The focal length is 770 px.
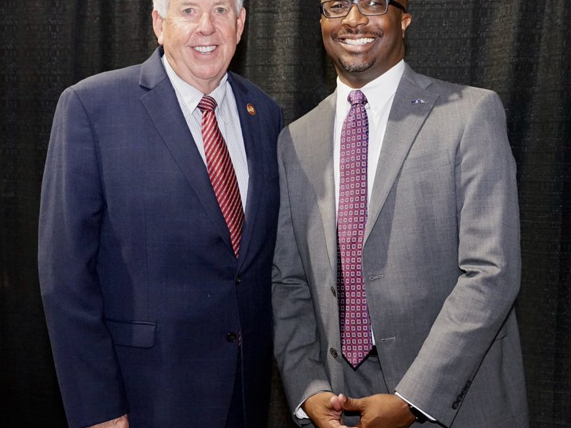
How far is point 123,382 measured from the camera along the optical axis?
69.2 inches

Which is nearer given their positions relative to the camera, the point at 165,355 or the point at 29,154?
the point at 165,355

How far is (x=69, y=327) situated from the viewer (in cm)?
168

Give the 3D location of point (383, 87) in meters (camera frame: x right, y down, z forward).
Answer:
(0.24, -0.31, 1.89)

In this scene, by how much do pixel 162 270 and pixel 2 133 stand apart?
164 cm

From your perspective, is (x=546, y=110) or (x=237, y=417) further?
(x=546, y=110)

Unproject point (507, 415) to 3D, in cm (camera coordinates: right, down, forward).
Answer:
(51, 46, 178)

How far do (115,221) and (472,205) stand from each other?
31.3 inches

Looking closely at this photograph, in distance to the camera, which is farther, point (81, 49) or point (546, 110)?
point (81, 49)

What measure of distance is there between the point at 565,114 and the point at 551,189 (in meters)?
0.25

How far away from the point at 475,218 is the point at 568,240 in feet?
3.44

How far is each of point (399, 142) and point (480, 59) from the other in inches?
40.5

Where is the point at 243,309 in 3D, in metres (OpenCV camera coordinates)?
(-0.10, 0.23, 1.82)

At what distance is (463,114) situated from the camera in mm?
1735

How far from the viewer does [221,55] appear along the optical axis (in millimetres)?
1832

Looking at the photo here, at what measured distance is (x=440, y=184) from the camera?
172cm

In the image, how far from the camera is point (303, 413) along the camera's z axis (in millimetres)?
1876

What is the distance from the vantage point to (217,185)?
1.78 meters

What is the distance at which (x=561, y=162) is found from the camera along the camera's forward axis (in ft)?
8.40

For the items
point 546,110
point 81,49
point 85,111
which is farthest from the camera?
point 81,49

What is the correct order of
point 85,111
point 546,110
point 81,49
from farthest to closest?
point 81,49 > point 546,110 > point 85,111

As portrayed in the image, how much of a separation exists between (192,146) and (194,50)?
0.79 feet

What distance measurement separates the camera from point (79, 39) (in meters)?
2.99
